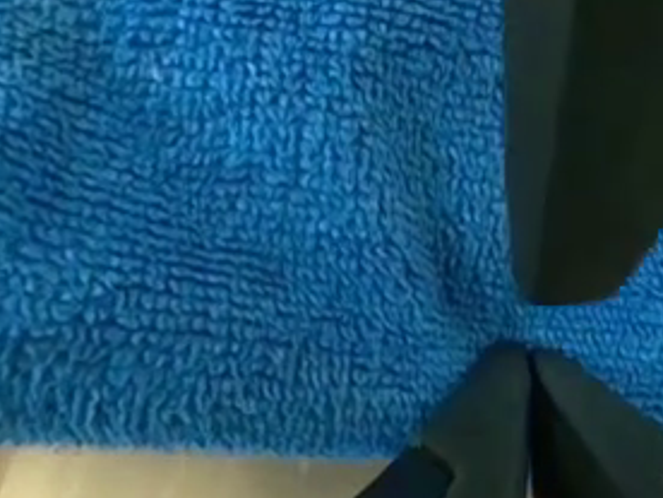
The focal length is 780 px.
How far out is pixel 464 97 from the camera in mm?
98

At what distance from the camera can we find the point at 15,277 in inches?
3.30

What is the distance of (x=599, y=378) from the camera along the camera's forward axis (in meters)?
0.095

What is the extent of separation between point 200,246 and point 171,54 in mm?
23

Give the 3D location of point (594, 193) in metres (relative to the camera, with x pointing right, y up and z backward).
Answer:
(0.025, 0.005, -0.071)

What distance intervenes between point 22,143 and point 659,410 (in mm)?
80

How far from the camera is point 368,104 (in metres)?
0.095

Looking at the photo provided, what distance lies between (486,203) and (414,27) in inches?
0.95

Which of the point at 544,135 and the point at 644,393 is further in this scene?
the point at 644,393

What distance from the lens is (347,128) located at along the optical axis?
9.3cm

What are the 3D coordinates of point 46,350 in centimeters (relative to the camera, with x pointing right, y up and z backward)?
(-2.8, -1.0, -8.4)

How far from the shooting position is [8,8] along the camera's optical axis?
0.092 m

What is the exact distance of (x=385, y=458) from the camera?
9.0cm

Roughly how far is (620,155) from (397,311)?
1.34 inches

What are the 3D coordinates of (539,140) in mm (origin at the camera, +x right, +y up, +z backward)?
(19, 10, -69)

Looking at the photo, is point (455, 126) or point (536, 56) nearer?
point (536, 56)

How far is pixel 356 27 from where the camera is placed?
0.096m

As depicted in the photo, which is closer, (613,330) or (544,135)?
(544,135)

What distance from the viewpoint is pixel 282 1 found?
97 millimetres

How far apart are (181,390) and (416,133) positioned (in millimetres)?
41
